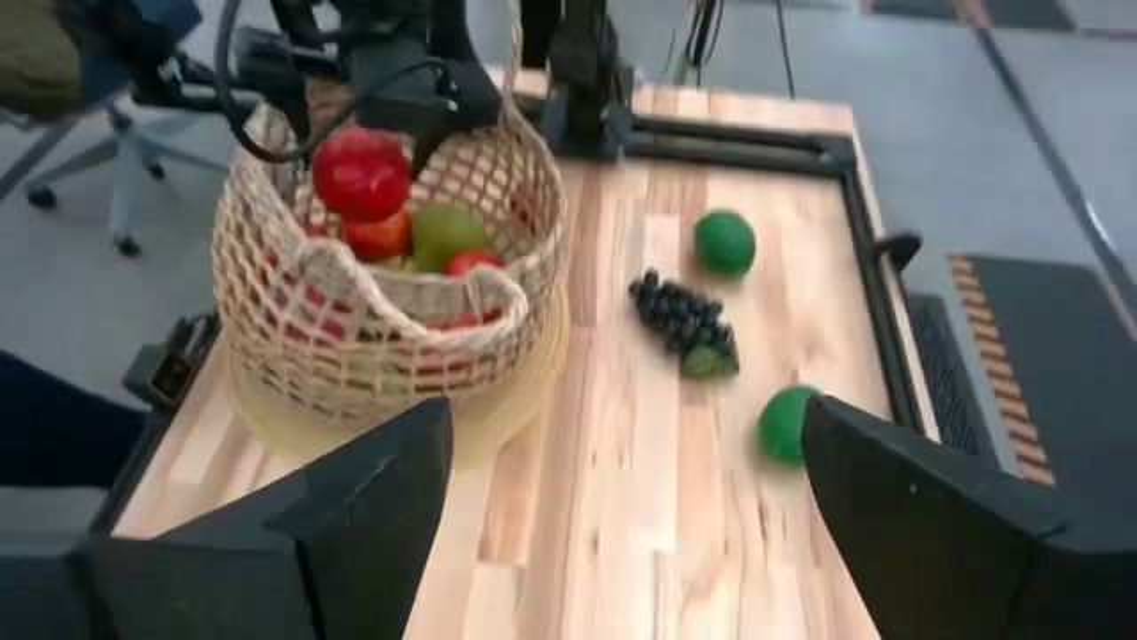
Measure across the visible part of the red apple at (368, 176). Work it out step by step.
Physical size ≈ 7.9 cm
Edges: (313, 176), (411, 176)
Apparent size = 411 - 313 = 98 px
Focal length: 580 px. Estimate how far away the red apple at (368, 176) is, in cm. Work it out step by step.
Distance from the camera = focal length × physical size / apparent size = 580 × 7.9 / 98 = 46.8 cm
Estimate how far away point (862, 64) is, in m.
2.60
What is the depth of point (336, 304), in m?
0.42
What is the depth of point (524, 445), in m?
0.56
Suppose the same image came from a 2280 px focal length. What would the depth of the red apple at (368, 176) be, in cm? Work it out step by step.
Distance from the camera = focal length × physical size / apparent size = 2280 × 7.9 / 98 = 183.8 cm
